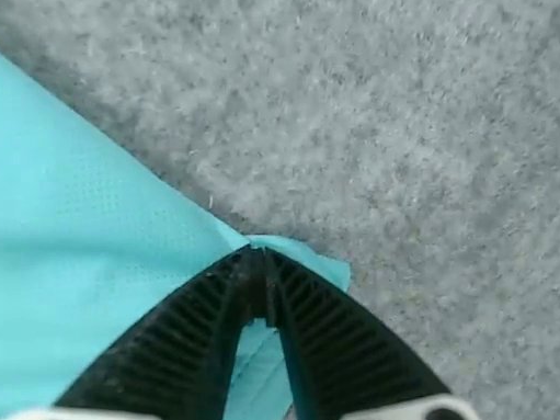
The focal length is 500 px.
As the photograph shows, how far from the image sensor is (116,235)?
13.3 cm

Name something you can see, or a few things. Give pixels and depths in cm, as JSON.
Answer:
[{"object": "fuzzy grey cover", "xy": [445, 101], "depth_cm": 14.9}, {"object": "blue-green shirt", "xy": [50, 233], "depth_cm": 12.9}]

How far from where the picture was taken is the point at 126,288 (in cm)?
13.6

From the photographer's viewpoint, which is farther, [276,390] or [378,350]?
[276,390]

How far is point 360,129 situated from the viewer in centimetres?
14.8

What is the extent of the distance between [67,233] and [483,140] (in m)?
0.124

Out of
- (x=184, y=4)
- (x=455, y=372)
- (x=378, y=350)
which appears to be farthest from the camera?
(x=455, y=372)

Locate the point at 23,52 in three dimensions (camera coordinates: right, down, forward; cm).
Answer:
(-6.7, -4.1, 13.1)

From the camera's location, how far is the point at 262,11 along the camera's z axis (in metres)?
0.136

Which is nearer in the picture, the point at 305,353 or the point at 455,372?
the point at 305,353

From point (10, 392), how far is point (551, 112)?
17.7 cm

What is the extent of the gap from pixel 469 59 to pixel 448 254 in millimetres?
61

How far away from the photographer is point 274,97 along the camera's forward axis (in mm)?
142

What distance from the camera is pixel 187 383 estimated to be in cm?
9.0

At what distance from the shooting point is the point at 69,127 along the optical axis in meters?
0.126

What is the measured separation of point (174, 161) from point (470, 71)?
3.63 inches

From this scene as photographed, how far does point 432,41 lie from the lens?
144 millimetres

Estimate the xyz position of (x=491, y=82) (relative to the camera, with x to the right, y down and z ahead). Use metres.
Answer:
(0.065, -0.039, 0.150)
